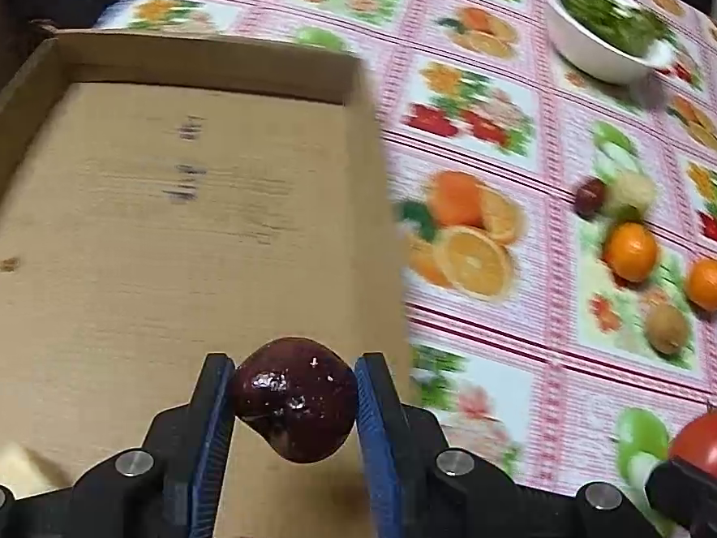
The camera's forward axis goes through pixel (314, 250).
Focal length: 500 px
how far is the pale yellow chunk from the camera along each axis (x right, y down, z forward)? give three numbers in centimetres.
(-9.4, 7.8, 13.6)
